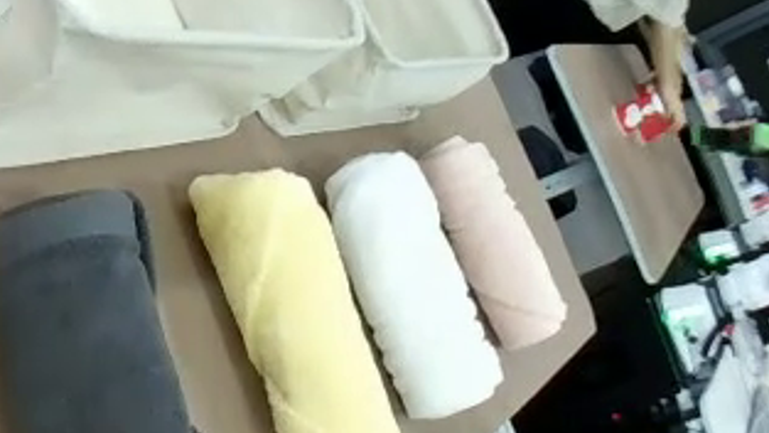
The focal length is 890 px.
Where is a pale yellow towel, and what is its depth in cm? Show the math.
Position in the image: (269, 239)
Endpoints: (250, 349), (355, 310)
Size in pixels = √((355 − 250)² + (349 − 310)²) = 112 px
Physical size ≈ 7.2 cm
Distance from the camera = focal length × physical size ÷ size in pixels = 890 × 7.2 ÷ 112 = 57.2 cm
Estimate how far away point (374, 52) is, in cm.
64.1
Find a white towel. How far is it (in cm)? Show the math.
Position in the image: (399, 259)
Endpoints: (359, 158), (460, 409)
Size in pixels = √((460 − 359)² + (409 − 158)²) = 271 px
Physical size ≈ 20.7 cm
Distance from the camera = focal length × physical size ÷ size in pixels = 890 × 20.7 ÷ 271 = 68.0 cm
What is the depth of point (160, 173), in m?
0.577
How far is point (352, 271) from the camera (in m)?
0.693
